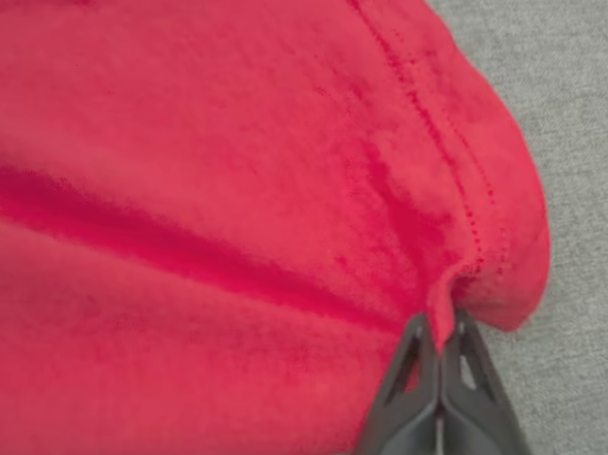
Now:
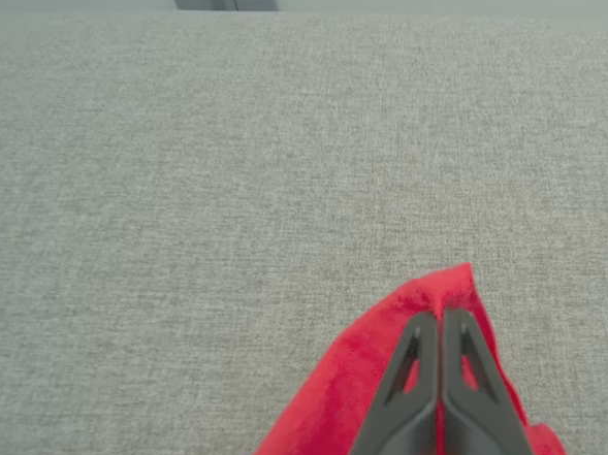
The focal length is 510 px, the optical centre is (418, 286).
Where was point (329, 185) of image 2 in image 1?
out of view
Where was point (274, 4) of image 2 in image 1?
out of view
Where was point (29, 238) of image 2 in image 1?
out of view
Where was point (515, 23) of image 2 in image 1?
out of view
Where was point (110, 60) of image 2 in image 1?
out of view
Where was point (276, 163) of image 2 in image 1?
out of view
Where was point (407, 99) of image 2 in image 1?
out of view
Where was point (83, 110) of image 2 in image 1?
out of view
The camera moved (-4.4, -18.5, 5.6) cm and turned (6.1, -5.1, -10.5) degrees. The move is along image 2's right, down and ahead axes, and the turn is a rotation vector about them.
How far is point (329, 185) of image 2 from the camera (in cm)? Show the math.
Match in image 1: out of view, so can't triangulate
Estimated depth ≈ 19.2 cm
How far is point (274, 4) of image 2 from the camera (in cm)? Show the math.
Match in image 1: out of view, so can't triangulate
Estimated depth ≈ 55.1 cm
